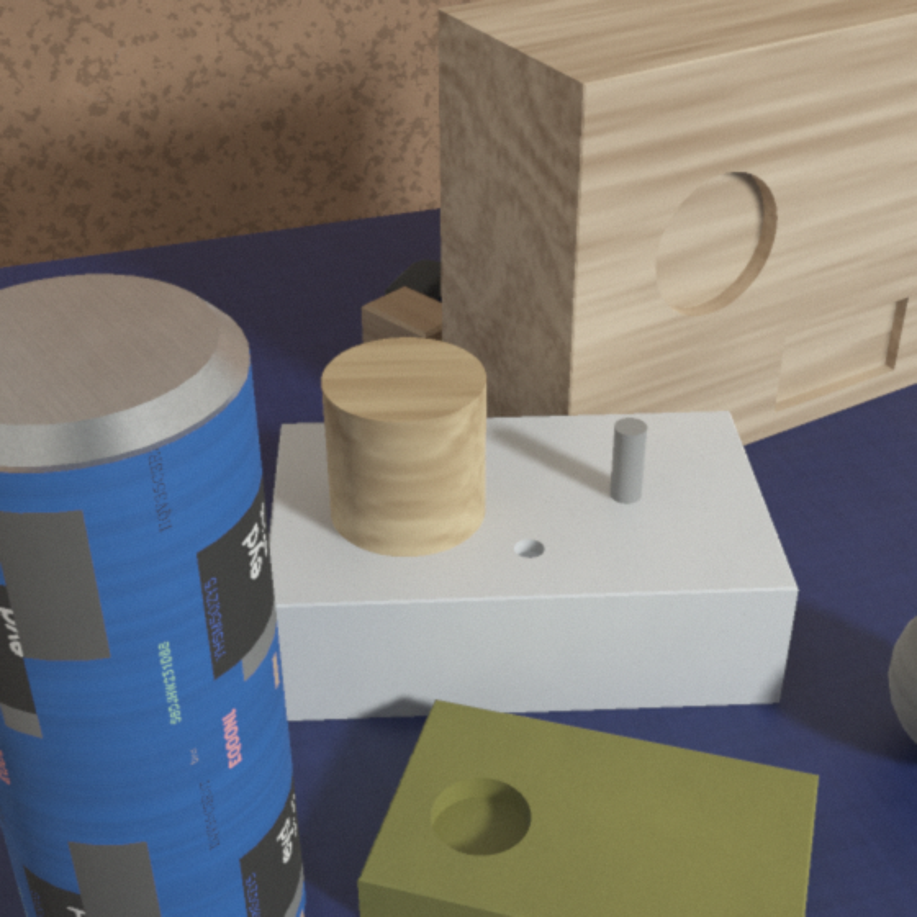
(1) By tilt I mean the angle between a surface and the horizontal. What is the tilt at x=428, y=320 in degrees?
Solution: 1
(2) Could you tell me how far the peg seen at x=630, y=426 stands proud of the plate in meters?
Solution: 0.020
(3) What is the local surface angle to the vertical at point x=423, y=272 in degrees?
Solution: 89
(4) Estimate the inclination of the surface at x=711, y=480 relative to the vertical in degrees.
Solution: 90
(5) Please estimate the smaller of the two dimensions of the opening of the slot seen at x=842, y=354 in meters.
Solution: 0.026
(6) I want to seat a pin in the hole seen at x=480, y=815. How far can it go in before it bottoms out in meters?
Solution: 0.006
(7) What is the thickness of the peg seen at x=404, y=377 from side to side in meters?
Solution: 0.038
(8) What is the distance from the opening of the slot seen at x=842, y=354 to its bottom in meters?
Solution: 0.004
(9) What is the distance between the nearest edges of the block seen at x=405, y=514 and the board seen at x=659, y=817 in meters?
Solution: 0.007
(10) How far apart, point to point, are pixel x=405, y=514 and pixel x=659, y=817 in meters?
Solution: 0.086
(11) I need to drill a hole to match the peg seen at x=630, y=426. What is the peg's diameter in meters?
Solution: 0.008
